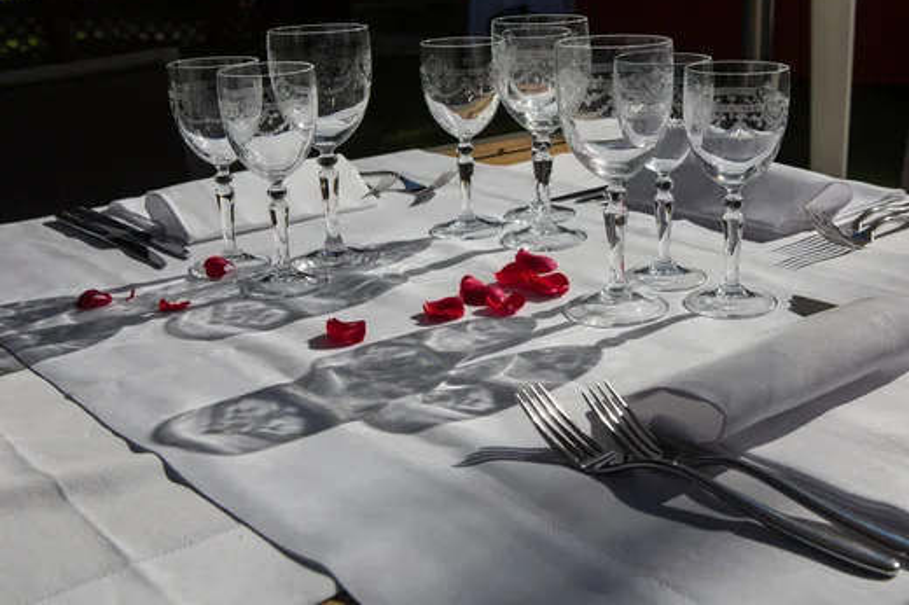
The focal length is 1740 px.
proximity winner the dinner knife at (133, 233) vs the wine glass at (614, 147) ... The wine glass
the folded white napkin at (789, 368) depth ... 0.895m
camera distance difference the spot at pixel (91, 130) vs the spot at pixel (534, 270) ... 0.524m
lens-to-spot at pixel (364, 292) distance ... 1.142m
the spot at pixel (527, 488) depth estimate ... 0.854m
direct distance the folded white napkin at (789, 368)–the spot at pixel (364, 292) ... 0.347m
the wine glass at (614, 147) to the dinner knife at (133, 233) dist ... 0.408m
